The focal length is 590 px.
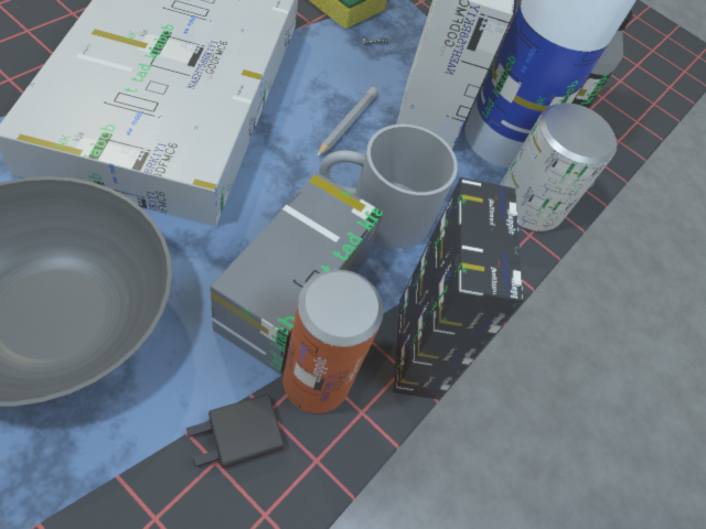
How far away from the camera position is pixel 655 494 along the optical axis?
1.415 m

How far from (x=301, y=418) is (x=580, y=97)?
0.458 metres

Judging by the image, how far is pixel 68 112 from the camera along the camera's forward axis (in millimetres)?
510

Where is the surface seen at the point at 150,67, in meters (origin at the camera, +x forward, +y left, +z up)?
(0.554, 0.186, 0.182)

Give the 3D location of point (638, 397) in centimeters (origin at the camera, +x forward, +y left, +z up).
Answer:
(154.8, -75.3, -35.1)

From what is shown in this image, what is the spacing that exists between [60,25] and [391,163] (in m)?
0.383

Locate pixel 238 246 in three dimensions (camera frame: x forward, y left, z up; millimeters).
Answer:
(529, 101, 16)

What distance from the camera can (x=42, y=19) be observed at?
63.6cm

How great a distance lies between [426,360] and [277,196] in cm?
23.1

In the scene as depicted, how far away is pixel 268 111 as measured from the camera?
621mm

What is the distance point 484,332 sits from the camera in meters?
0.378

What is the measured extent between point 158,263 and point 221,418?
127mm

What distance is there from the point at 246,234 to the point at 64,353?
175 millimetres

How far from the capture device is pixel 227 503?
0.417m

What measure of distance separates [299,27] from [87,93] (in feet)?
0.911

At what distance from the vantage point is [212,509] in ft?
1.357

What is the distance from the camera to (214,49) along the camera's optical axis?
58.2 centimetres

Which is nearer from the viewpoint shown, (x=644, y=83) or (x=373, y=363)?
(x=373, y=363)

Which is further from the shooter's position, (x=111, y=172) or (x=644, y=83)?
(x=644, y=83)

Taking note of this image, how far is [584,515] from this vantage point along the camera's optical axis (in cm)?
135.9
